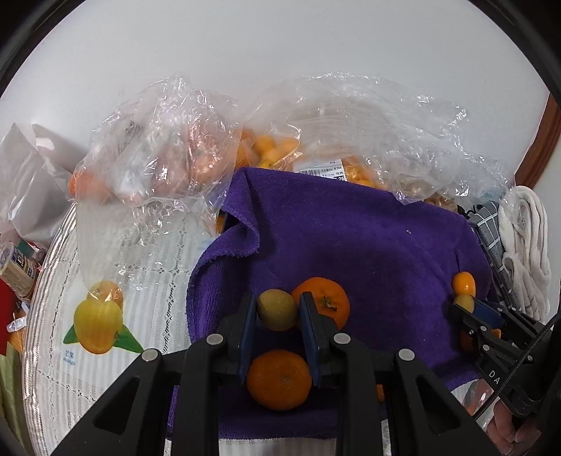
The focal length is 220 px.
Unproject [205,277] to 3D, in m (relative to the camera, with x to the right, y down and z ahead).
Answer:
(-0.044, 0.021, 0.125)

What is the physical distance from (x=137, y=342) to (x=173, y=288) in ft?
0.175

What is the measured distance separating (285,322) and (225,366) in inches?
2.04

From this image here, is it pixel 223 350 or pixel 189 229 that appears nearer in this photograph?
pixel 223 350

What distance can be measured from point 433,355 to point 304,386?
0.140 meters

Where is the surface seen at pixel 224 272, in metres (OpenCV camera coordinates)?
(-0.033, 0.018, 0.133)

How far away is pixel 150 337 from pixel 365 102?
1.119 feet

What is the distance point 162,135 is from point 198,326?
0.555 feet

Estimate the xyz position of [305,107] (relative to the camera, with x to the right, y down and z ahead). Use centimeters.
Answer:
(3.2, -15.6, 21.1)

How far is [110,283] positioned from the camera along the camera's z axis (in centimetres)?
14.2

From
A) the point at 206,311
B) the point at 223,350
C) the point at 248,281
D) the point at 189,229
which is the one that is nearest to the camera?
the point at 223,350

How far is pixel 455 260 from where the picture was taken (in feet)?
0.704

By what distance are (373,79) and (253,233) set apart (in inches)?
9.76

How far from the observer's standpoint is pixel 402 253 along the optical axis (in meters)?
0.208

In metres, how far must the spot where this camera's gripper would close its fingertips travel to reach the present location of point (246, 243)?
0.047

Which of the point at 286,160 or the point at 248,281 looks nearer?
the point at 248,281

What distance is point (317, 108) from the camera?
0.216 meters

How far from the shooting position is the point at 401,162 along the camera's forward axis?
9.09 inches

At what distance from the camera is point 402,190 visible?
0.222 meters

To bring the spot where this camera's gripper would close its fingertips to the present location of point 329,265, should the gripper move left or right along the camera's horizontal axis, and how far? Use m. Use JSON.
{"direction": "right", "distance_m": 0.045}

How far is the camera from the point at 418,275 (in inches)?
7.62

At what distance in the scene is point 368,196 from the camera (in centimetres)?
21.2

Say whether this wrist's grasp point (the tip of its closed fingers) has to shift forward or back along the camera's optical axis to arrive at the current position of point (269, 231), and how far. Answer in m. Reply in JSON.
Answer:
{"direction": "forward", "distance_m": 0.064}

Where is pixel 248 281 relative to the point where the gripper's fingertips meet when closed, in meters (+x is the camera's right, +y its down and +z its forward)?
(-0.022, -0.006, 0.030)

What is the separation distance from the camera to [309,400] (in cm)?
11.2

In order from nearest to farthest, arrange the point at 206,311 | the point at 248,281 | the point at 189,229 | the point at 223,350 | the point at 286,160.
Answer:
the point at 223,350 → the point at 206,311 → the point at 248,281 → the point at 189,229 → the point at 286,160
